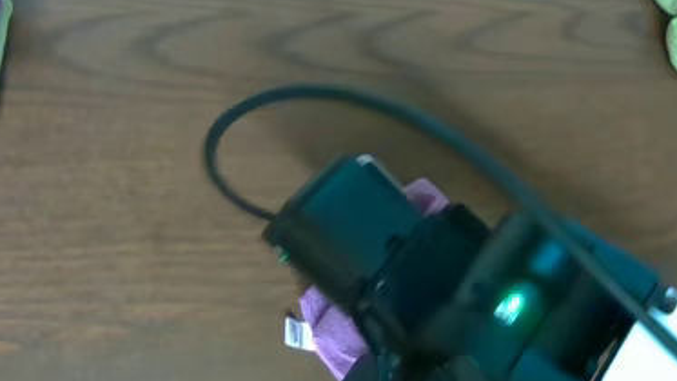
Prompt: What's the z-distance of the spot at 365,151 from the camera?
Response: 55.0 cm

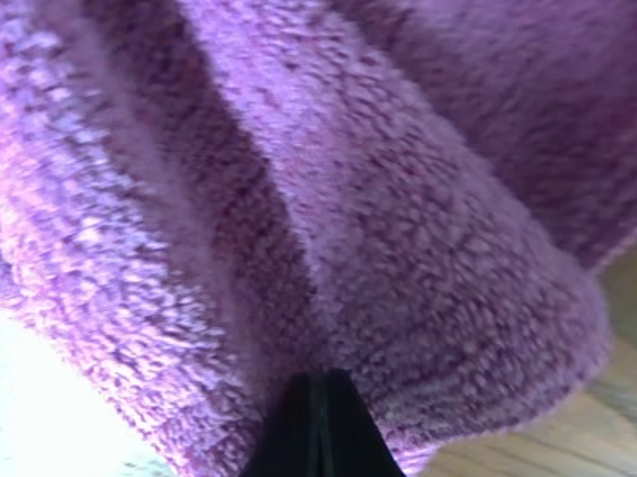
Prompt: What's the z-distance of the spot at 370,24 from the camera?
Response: 8.4 cm

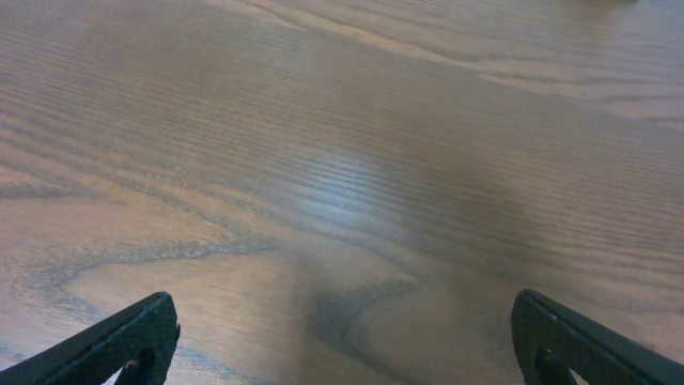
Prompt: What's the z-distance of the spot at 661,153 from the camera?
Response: 26.1 cm

